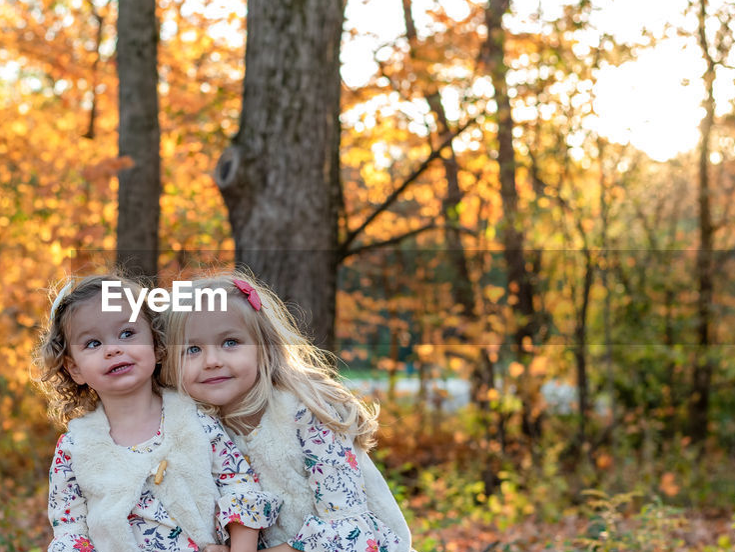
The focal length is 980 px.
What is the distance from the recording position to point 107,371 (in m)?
2.66

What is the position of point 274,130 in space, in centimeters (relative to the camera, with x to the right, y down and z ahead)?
(-47, -73, 492)

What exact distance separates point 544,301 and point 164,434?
21.0ft

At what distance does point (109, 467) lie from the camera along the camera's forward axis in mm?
2632

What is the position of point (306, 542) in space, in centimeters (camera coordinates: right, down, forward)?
(-16, 71, 261)

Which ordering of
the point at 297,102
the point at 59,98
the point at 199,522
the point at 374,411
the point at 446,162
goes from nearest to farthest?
the point at 199,522 < the point at 374,411 < the point at 297,102 < the point at 446,162 < the point at 59,98

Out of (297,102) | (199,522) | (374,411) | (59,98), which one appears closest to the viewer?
(199,522)

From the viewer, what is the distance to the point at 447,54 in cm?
764

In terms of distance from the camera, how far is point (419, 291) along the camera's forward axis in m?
11.1

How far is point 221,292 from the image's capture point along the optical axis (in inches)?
110

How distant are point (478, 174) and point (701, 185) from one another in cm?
362

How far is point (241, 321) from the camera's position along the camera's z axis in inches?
109

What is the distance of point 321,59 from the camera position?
501 centimetres

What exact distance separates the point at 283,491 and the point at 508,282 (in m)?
6.74

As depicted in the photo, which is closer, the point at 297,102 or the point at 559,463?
the point at 297,102

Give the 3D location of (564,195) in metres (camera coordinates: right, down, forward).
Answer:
(1.53, -0.63, 7.94)

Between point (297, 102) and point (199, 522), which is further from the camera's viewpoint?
point (297, 102)

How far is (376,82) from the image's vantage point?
7.84 m

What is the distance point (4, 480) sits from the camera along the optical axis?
27.8ft

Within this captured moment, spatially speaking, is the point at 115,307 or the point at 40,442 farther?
the point at 40,442

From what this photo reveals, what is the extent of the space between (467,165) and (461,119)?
654 millimetres

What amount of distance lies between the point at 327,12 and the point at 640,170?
3.61 m

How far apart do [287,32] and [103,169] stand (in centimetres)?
188
